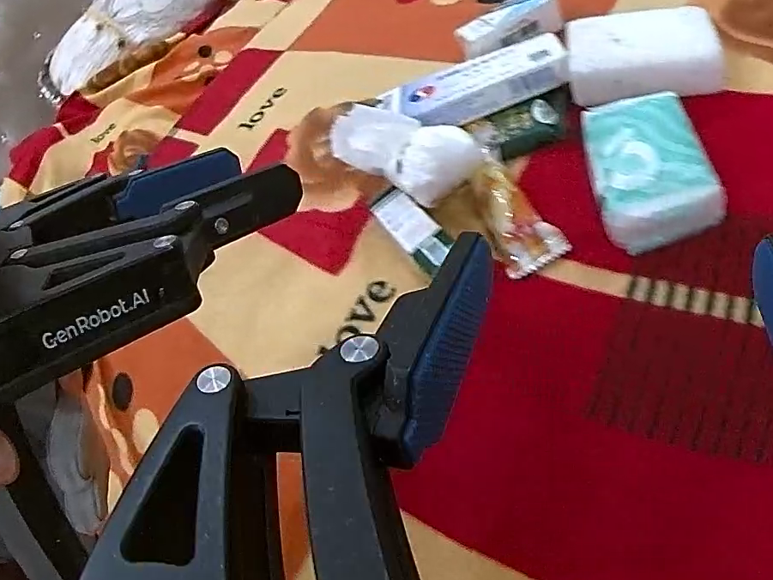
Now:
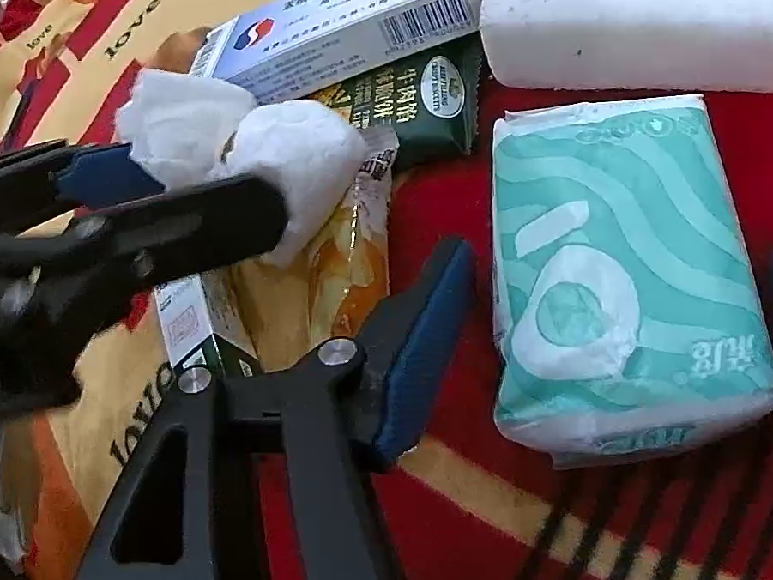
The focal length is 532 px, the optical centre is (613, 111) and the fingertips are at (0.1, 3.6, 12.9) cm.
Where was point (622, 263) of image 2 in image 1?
[649, 144]
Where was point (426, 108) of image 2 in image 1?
[538, 120]
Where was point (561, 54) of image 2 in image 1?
[610, 83]
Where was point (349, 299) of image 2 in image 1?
[509, 209]
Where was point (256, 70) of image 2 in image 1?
[433, 111]
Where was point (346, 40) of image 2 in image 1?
[488, 93]
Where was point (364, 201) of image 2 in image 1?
[501, 170]
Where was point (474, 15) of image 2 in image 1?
[561, 75]
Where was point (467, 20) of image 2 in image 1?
[556, 79]
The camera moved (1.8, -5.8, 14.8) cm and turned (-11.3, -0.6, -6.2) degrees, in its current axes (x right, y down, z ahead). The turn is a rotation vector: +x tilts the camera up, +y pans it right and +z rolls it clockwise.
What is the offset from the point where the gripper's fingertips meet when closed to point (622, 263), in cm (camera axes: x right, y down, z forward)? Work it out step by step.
Match in image 1: (649, 144)
Lens distortion: small
Without the rotation = (649, 144) rotated by (11.3, 0.6, 6.2) degrees = (657, 43)
Shift in y = 43 - 263 = -220 px
Pixels from centre = 43 - 111 = -68 px
Depth = (focal length × move down - pixels from centre × move ahead) / shift = (532 × (-5.8) - (-68) × 14.8) / (-220) = (-3085.6 - (-1006.4)) / (-220) = -2079.2 / (-220) = 9.5 cm
Right of the camera = (x - centre x) × depth / focal length = (622 - 613) × 9.5 / 532 = 0.2 cm
Down from the camera = (y - centre y) × depth / focal length = (263 - 111) × 9.5 / 532 = 2.7 cm
Offset = (right, down, depth) - fingertips = (0.2, 2.7, 9.5) - (0.1, 3.6, 12.9) = (0.1, -0.9, -3.4) cm
Would the fingertips close on that exact spot? maybe
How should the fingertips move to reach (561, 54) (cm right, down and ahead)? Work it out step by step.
Match in image 1: (610, 83)
Lens distortion: small
Without the rotation = (610, 83) rotated by (11.3, 0.6, 6.2) degrees = (625, -24)
Shift in y = -24 - 54 = -78 px
Pixels from centre = -24 - 111 = -135 px
Depth = (focal length × move down - pixels from centre × move ahead) / shift = (532 × (-5.8) - (-135) × 14.8) / (-78) = (-3085.6 - (-1998)) / (-78) = -1087.6 / (-78) = 13.9 cm
Right of the camera = (x - centre x) × depth / focal length = (561 - 613) × 13.9 / 532 = -1.4 cm
Down from the camera = (y - centre y) × depth / focal length = (54 - 111) × 13.9 / 532 = -1.5 cm
Offset = (right, down, depth) - fingertips = (-1.4, -1.5, 13.9) - (0.1, 3.6, 12.9) = (-1.5, -5.1, 1.0) cm
Would the fingertips close on that exact spot? no
